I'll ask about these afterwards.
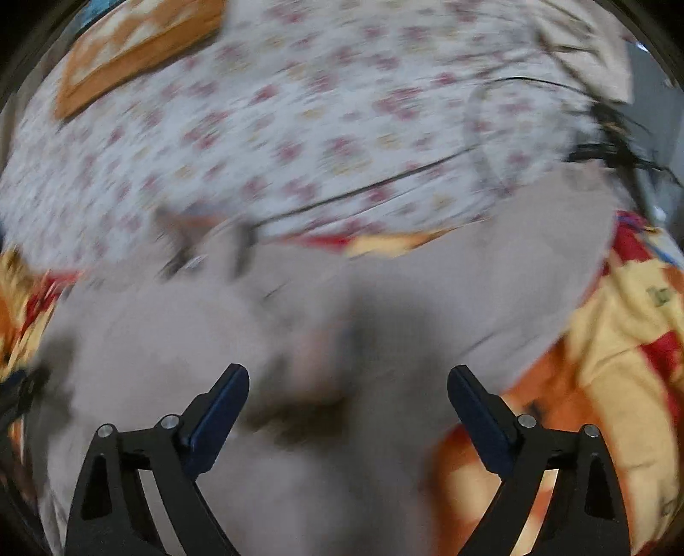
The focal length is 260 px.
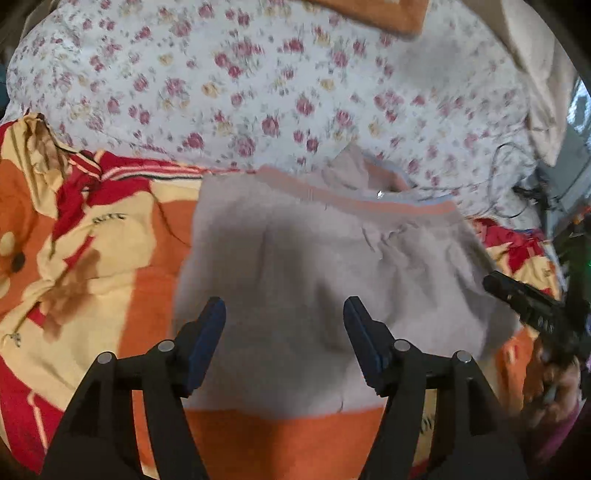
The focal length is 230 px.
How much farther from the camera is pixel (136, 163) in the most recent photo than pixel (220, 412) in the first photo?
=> 8.2 inches
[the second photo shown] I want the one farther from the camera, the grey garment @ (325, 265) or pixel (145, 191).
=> pixel (145, 191)
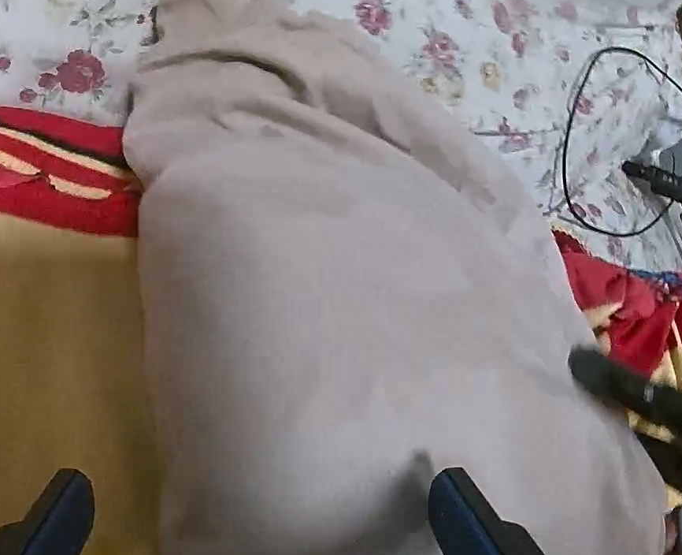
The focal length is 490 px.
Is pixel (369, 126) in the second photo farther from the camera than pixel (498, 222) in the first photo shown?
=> yes
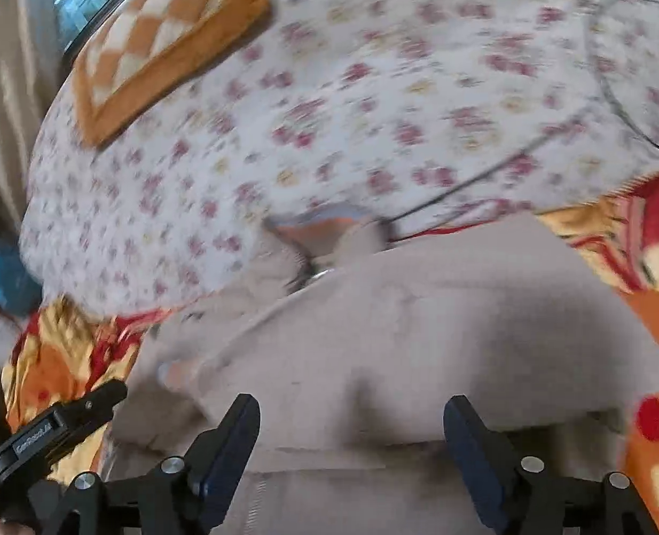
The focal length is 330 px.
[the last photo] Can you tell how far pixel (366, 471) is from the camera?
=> 6.6 inches
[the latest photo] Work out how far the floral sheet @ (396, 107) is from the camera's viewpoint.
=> 12.4 inches
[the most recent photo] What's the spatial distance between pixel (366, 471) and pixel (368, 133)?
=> 12.1 inches
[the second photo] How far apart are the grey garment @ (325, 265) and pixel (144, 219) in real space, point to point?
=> 8.1 inches
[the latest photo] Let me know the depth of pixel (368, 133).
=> 12.9 inches
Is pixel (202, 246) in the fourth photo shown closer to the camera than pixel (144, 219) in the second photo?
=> no
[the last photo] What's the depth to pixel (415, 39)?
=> 11.9 inches
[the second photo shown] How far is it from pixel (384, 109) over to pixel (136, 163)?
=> 16.2 inches
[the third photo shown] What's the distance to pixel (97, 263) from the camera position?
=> 7.0 inches
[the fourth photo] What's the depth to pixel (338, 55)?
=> 13.1 inches
